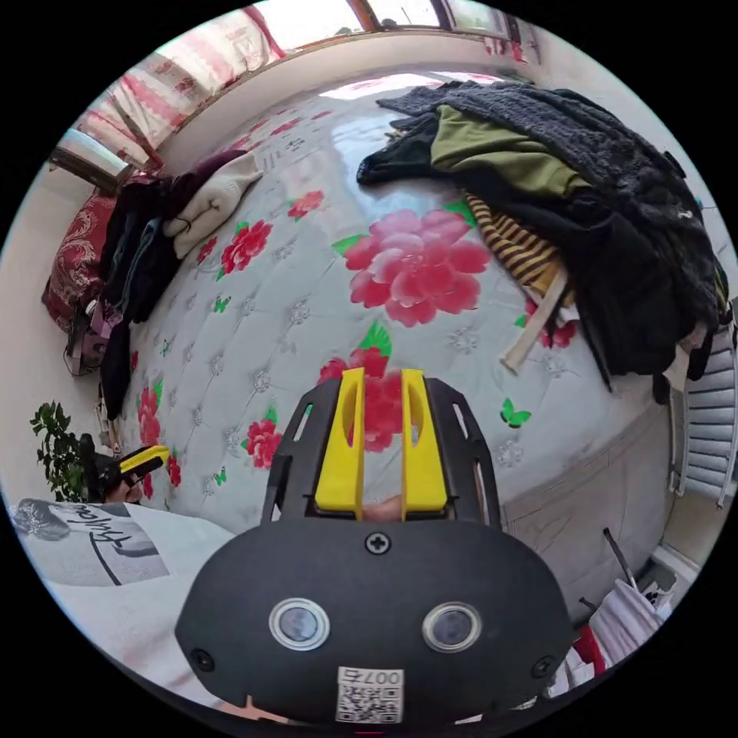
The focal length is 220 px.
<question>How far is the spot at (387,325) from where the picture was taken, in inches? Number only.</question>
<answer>11.5</answer>
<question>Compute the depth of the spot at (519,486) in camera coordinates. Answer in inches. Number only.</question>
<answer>8.6</answer>
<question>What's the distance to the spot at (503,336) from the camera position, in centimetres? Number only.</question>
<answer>24.9</answer>
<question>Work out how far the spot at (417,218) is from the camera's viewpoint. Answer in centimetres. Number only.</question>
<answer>30.0</answer>
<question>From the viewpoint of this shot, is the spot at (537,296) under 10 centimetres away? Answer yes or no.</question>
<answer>no</answer>
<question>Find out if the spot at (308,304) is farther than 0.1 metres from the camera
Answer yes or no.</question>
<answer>yes</answer>
